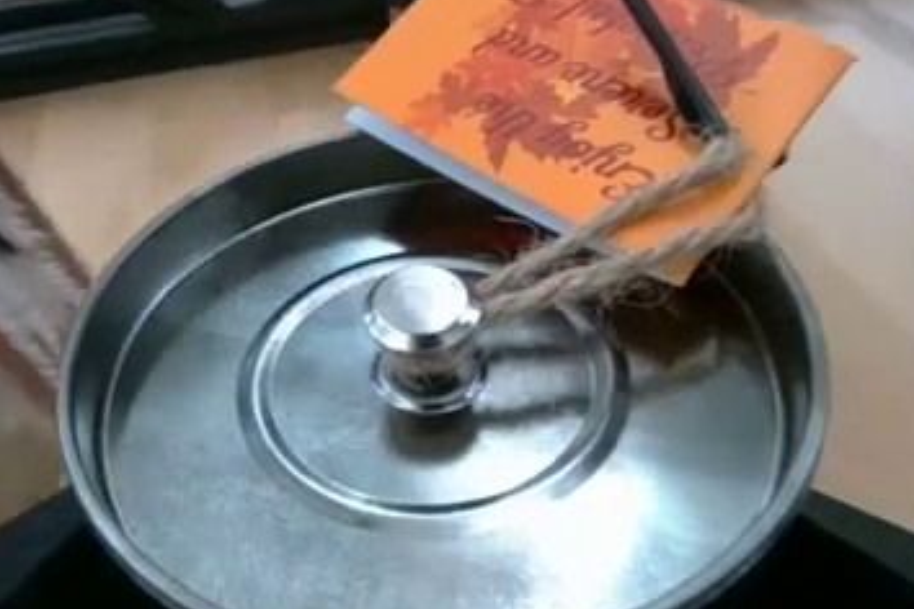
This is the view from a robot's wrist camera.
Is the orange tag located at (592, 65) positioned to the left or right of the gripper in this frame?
Looks like right.
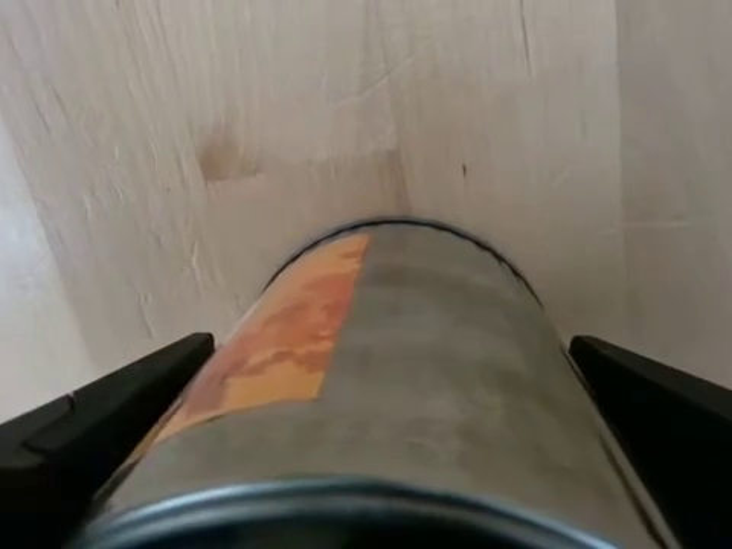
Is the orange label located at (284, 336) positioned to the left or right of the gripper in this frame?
Looks like left.
